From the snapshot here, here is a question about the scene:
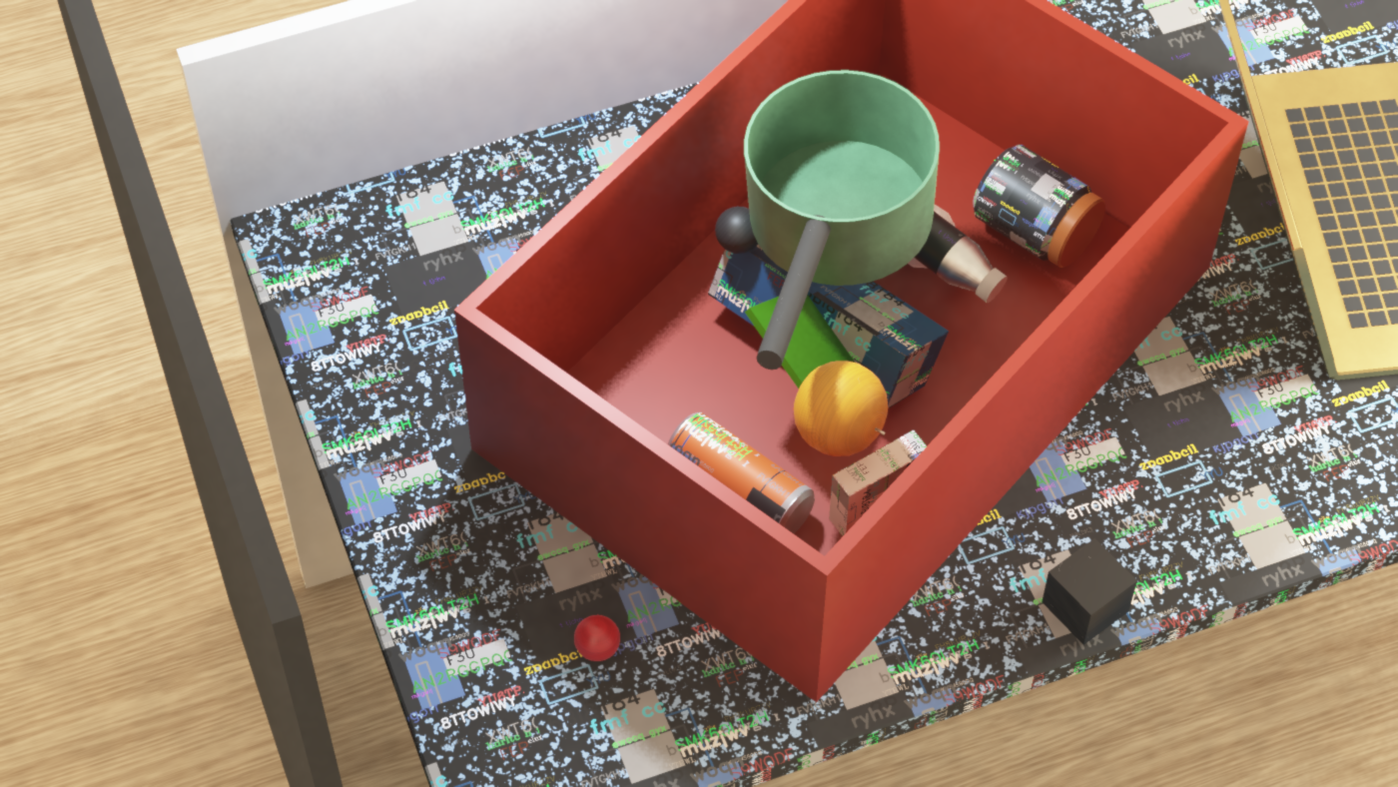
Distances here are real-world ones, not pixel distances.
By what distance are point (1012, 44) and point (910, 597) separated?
1.762 ft

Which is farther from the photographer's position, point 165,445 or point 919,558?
point 165,445

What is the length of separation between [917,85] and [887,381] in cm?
38.9

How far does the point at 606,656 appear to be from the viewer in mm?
2365

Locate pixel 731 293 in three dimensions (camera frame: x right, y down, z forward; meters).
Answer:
(0.030, -0.092, 2.535)

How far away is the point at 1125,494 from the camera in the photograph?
2479 mm

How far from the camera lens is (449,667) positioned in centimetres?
238.1

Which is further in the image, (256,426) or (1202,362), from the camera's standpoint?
(256,426)

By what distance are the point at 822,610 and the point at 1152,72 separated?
1.976 feet

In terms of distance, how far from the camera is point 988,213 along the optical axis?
259.2 centimetres

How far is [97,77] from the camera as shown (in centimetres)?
208.4

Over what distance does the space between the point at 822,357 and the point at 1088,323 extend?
0.24m

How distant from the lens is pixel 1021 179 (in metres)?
2.57

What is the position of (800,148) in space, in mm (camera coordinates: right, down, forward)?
(93, -224, 2518)

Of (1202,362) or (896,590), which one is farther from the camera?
(1202,362)

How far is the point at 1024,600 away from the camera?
7.937 ft

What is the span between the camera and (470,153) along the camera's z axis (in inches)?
105.95
